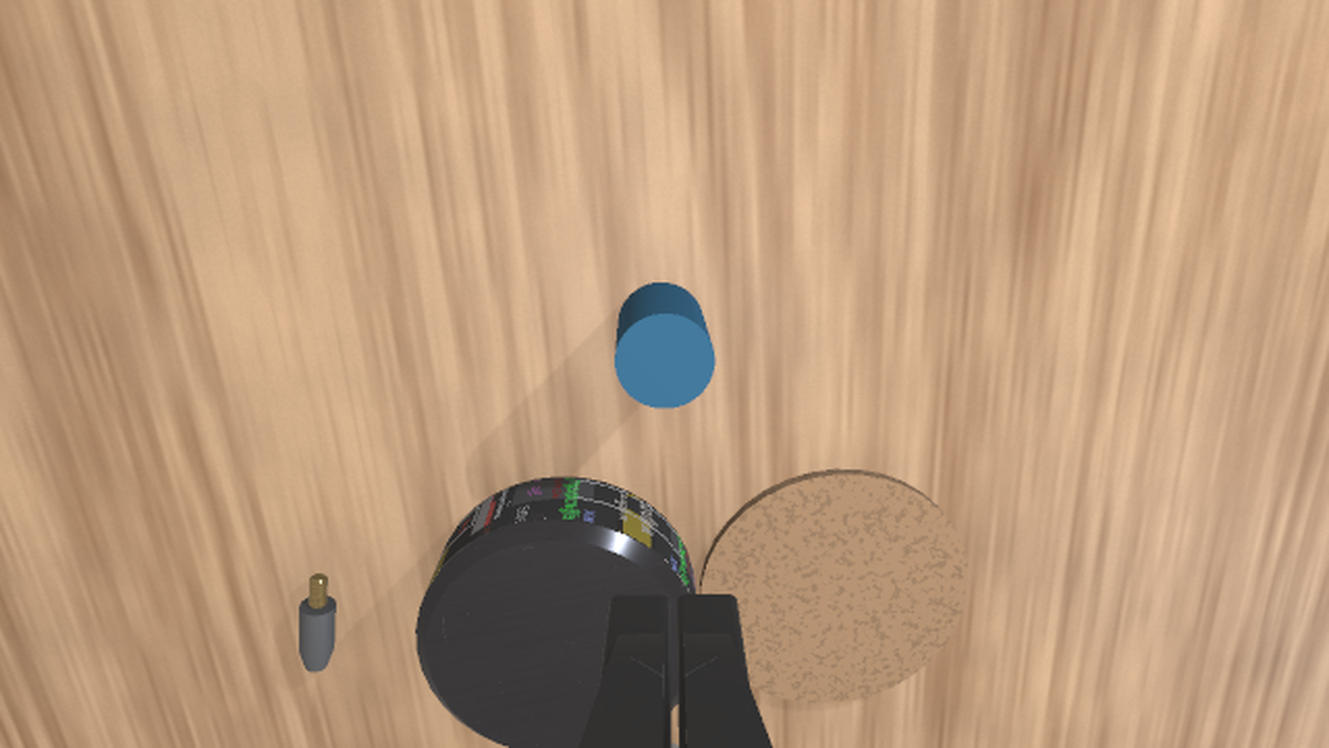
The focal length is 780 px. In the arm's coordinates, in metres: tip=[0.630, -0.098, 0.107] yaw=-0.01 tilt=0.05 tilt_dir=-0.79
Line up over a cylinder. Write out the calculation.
Cylinder: pixel (663, 345)
Going straight down, the gripper lands at: (655, 366)
Offset right in the picture: about 0.002 m
Offset up in the picture: about 0.006 m
Picture right, in the arm's axes = (cos(yaw), sin(yaw)) = (cos(-0.01), sin(-0.01)) = (1.000, -0.010)
Picture up, in the arm's axes = (-sin(yaw), cos(yaw)) = (0.010, 1.000)
Move = offset right * picture right + offset up * picture up = 0.002 * (1.000, -0.010) + 0.006 * (0.010, 1.000) = (0.002, 0.006) m
Target = tip + move = (0.630, -0.098) + (0.002, 0.006) = (0.632, -0.092) m
Length of the move = sqrt(0.002^2 + 0.006^2) = 0.006 m
Already lined up (within 0.02 m)? 0.006 < 0.02, so yes
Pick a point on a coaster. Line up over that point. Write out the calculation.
Coaster: pixel (839, 584)
Going straight down, the gripper lands at: (655, 366)
Offset right in the picture: about 0.061 m
Offset up in the picture: about -0.089 m
Picture right, in the arm's axes = (cos(yaw), sin(yaw)) = (cos(-0.01), sin(-0.01)) = (1.000, -0.010)
Picture up, in the arm's axes = (-sin(yaw), cos(yaw)) = (0.010, 1.000)
Move = offset right * picture right + offset up * picture up = 0.061 * (1.000, -0.010) + (-0.089) * (0.010, 1.000) = (0.060, -0.090) m
Target = tip + move = (0.630, -0.098) + (0.060, -0.090) = (0.690, -0.188) m
Length of the move = sqrt(0.060^2 + (-0.090)^2) = 0.108 m
Already lined up (within 0.02 m)? 0.108 >= 0.02, so no
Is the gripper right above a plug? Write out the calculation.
Plug: pixel (316, 624)
Going straight down, the gripper lands at: (655, 366)
Offset right in the picture: about -0.111 m
Offset up in the picture: about -0.093 m
Picture right, in the arm's axes = (cos(yaw), sin(yaw)) = (cos(-0.01), sin(-0.01)) = (1.000, -0.010)
Picture up, in the arm's axes = (-sin(yaw), cos(yaw)) = (0.010, 1.000)
Move = offset right * picture right + offset up * picture up = -0.111 * (1.000, -0.010) + (-0.093) * (0.010, 1.000) = (-0.112, -0.092) m
Target = tip + move = (0.630, -0.098) + (-0.112, -0.092) = (0.518, -0.190) m
Length of the move = sqrt((-0.112)^2 + (-0.092)^2) = 0.145 m
Lined up (within 0.02 m)? 0.145 >= 0.02, so no
